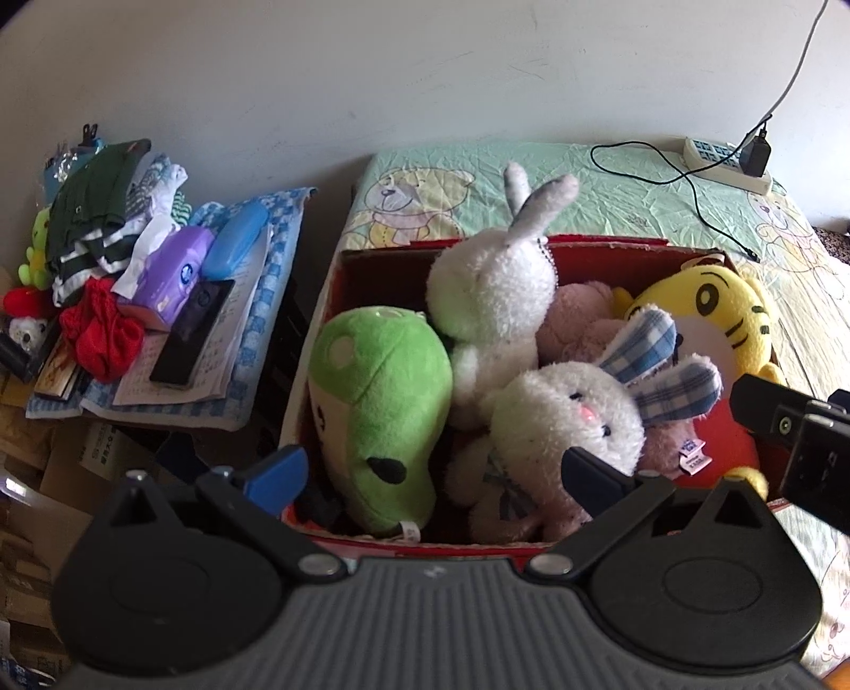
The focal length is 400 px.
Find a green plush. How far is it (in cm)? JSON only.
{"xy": [379, 384], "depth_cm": 17.0}
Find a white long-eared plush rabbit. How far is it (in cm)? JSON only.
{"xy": [491, 286], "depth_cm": 19.7}
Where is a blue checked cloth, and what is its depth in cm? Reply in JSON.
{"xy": [228, 413], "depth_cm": 36.8}
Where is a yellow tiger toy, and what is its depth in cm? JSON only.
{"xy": [721, 312], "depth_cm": 18.8}
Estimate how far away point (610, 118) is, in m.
0.524
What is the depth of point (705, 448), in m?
0.182
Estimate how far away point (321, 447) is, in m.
0.200
